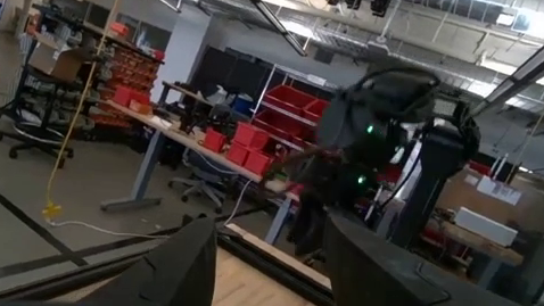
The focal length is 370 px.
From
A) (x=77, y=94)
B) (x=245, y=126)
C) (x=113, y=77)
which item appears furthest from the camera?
(x=113, y=77)

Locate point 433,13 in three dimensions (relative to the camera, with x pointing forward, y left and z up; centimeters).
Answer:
(388.4, -160.6, 140.1)

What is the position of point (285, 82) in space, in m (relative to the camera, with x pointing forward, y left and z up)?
(5.095, -0.166, 0.955)

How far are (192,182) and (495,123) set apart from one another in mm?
3648

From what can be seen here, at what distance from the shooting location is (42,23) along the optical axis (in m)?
3.291

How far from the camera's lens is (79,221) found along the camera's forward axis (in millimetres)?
2509

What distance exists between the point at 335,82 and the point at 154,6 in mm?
2927

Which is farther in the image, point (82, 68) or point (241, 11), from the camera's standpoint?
point (241, 11)

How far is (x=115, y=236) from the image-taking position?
2.548 m

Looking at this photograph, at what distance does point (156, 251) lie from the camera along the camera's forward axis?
0.076m

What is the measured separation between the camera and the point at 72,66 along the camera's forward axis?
330.8 centimetres

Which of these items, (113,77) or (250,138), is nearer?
(250,138)

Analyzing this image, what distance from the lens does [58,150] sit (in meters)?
3.506

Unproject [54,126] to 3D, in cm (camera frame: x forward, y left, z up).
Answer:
(365.8, 226.5, 27.5)

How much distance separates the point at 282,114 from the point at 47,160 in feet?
8.583

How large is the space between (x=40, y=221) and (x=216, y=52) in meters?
3.650

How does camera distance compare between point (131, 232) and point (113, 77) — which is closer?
point (131, 232)

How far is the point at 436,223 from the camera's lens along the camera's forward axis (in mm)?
2163

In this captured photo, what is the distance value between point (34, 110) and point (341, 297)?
174.29 inches

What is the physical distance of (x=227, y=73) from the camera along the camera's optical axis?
17.047 feet

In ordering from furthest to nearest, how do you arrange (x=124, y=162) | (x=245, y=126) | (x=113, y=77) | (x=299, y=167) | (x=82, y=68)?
(x=113, y=77) > (x=124, y=162) > (x=82, y=68) > (x=245, y=126) > (x=299, y=167)

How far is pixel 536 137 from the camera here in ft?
14.507

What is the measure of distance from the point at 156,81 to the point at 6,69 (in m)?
2.045
